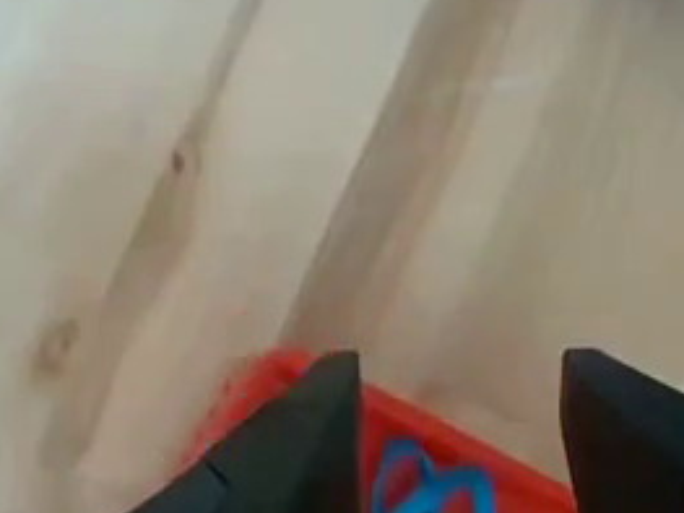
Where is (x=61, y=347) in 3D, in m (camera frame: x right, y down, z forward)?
(-0.072, 0.023, 0.219)

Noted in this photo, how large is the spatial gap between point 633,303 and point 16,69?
196mm

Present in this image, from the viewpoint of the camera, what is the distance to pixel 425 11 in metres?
0.235

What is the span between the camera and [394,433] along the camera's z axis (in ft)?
0.812

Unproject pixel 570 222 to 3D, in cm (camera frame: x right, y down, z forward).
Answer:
(7.2, -1.1, 26.0)

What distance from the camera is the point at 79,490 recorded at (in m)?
0.226

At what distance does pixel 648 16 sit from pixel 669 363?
0.375 ft

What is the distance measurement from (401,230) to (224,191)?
52 millimetres

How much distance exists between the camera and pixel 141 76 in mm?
215

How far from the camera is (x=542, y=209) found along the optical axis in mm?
256

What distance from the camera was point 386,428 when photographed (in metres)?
0.246

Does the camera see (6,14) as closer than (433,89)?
Yes

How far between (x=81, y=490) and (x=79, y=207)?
0.247 feet

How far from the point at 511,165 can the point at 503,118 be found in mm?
14

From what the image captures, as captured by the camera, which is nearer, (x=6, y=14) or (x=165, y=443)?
(x=6, y=14)

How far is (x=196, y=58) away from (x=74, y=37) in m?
0.030

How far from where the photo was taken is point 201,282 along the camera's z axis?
0.228 m

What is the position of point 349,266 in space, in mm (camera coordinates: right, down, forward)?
(2, 3, 240)

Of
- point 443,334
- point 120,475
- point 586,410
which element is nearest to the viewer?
point 586,410

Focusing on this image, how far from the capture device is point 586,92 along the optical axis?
0.836 feet

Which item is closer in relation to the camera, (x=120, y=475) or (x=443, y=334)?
(x=120, y=475)

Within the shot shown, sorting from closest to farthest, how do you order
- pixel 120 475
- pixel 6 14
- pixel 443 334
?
pixel 6 14, pixel 120 475, pixel 443 334

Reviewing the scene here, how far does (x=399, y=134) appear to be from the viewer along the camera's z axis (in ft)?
0.782
